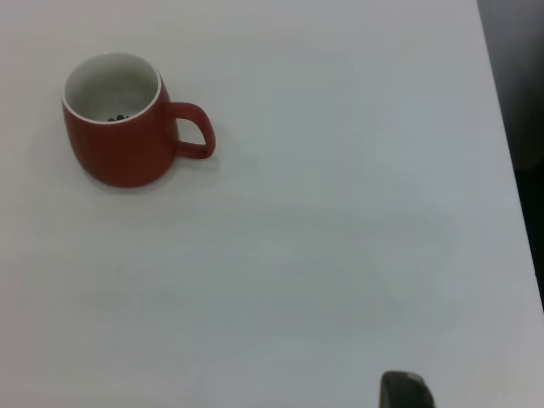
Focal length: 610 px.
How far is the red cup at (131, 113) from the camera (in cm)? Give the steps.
Actual span ≈ 11.4 cm
Edges: (105, 53), (159, 177)
Apparent span = sqrt((159 - 105)^2 + (177 - 53)^2) = 135 px
Distance from the camera = focal length * actual span / apparent span = 610 * 11.4 / 135 = 51.5 cm
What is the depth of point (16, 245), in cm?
52.9
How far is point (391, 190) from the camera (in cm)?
56.5
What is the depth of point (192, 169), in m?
0.572
